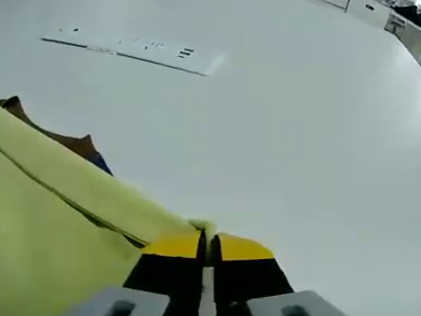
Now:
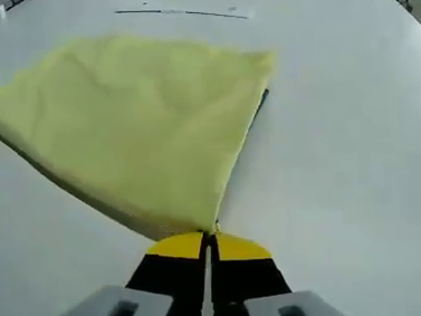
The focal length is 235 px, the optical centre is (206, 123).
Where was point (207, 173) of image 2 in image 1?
out of view
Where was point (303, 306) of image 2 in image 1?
on the gripper
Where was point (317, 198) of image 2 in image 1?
out of view
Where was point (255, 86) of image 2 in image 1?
hidden
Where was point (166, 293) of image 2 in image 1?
on the gripper
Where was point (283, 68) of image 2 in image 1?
[232, 222]
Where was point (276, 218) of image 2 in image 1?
out of view
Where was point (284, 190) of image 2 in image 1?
out of view
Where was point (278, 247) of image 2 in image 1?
out of view
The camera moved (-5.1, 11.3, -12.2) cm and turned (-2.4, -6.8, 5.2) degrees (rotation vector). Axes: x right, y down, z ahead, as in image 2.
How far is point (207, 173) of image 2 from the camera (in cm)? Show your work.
Match in image 1: out of view, so can't triangulate
Depth by eye ≈ 14.7 cm
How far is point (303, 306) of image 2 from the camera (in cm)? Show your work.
Match in image 1: it moves with the camera, so can't triangulate
Depth by eye ≈ 5.0 cm
